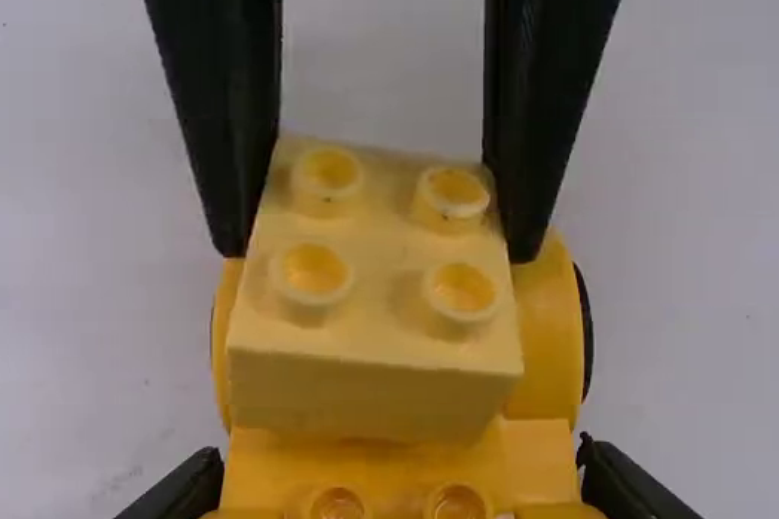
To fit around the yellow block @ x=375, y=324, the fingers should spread 3.3 cm.
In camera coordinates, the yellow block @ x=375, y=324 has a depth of 6.9 cm.
